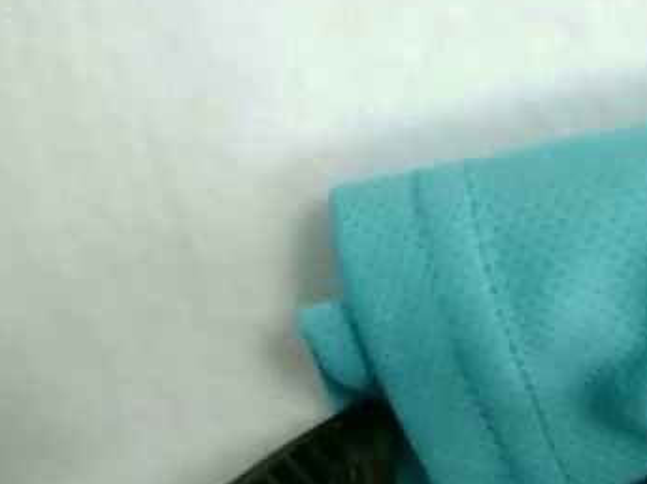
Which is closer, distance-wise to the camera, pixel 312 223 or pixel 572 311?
pixel 572 311

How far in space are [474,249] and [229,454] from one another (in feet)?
0.188

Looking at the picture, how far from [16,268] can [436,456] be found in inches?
2.63

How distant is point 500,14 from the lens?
0.380 ft

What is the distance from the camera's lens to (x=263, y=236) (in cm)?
12.7

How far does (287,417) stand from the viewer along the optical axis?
0.129 metres

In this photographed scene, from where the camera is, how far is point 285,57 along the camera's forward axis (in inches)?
4.80

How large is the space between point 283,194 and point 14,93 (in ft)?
0.129

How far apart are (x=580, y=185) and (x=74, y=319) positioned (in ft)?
0.252

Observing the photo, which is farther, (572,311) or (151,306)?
(151,306)

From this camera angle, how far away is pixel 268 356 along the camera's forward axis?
5.04 inches

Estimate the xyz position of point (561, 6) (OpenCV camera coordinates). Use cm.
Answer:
(3.2, -3.2, 11.5)

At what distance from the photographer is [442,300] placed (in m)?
0.107

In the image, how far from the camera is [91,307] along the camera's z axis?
5.13 inches

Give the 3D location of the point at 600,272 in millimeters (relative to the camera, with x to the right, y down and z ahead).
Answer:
(32, 3, 96)

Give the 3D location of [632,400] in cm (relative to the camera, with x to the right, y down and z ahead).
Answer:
(3.8, 2.0, 10.1)

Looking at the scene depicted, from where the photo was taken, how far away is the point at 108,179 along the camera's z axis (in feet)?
0.415

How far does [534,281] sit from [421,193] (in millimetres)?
22

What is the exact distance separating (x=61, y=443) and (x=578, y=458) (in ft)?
0.258

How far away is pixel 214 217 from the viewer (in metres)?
0.127

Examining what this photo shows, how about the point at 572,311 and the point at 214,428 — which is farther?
the point at 214,428
